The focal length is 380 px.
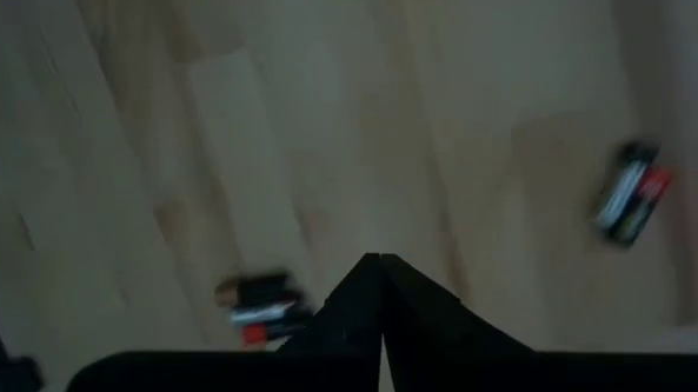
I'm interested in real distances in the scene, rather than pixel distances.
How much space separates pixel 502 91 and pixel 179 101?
0.628ft

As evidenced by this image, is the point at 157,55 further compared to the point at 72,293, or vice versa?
the point at 72,293

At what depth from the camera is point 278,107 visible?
8.95 inches

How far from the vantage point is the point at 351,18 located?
21.6 centimetres

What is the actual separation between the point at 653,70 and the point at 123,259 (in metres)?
0.344

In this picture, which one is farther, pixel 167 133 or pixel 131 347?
pixel 131 347

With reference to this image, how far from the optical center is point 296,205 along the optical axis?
0.238 m

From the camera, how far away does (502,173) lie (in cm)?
22.6

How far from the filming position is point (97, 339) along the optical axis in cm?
26.6

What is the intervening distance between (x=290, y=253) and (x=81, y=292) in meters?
0.153

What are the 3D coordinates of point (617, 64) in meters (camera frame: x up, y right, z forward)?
(0.073, 0.149, 0.211)

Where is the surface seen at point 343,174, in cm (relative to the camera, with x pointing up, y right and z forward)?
(1.3, -0.4, 23.2)

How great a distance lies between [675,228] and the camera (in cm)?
22.6

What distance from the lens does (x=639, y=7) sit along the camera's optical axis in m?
0.206

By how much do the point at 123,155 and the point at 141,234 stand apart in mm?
53

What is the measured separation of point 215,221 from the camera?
0.244 metres

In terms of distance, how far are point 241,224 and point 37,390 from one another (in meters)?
0.211

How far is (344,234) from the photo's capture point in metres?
0.239

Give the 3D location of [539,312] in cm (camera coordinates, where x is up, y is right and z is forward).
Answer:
(-7.4, 12.1, 24.1)

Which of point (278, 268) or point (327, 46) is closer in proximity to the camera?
point (327, 46)

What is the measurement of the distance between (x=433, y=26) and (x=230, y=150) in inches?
5.50
